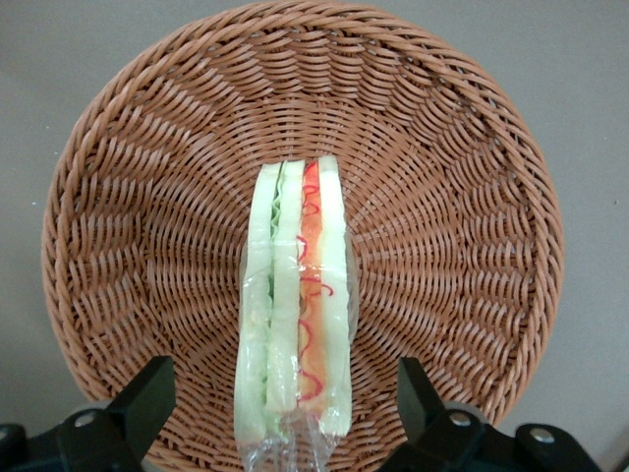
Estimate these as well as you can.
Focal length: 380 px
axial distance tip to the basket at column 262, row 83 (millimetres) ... 90
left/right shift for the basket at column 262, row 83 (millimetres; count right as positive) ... -20
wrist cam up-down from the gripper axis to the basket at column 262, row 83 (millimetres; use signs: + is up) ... 135
